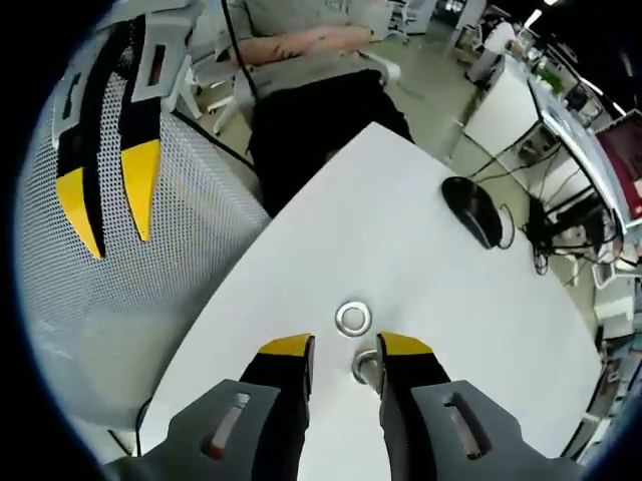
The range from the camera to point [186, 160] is 12.8 cm.
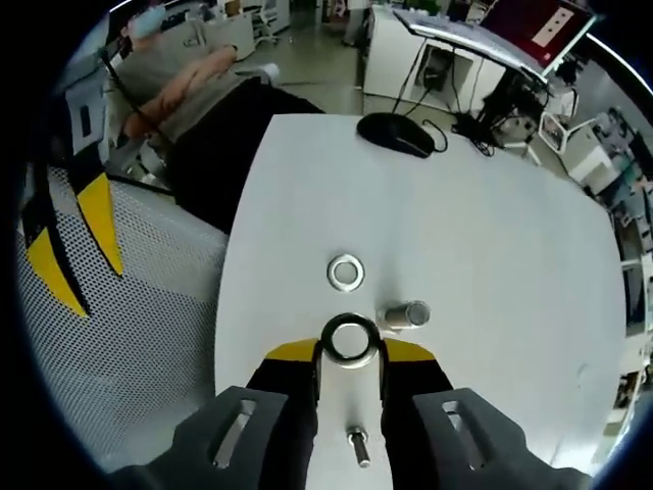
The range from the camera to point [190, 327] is 18.6 cm.
